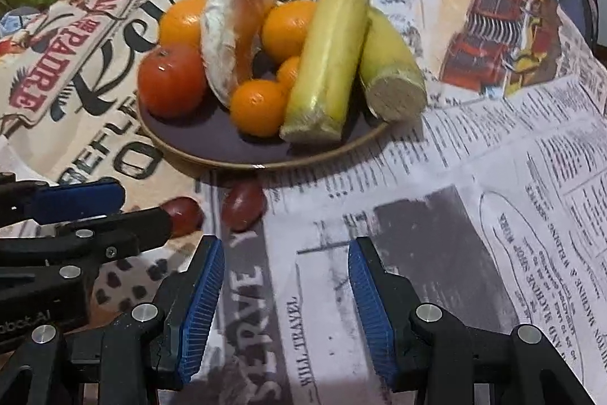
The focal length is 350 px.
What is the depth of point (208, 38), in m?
0.205
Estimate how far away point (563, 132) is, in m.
0.188
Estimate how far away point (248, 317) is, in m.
0.149
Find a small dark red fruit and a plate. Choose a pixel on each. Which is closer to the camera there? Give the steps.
Small dark red fruit: pixel (244, 205), depth ≈ 17.7 cm
Plate: pixel (204, 138), depth ≈ 21.5 cm
Comparison: 17.7 < 21.5
Answer: small dark red fruit
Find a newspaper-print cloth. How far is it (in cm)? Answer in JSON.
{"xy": [526, 202], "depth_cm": 16.7}
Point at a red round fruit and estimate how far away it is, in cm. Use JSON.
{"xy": [169, 74], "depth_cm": 19.9}
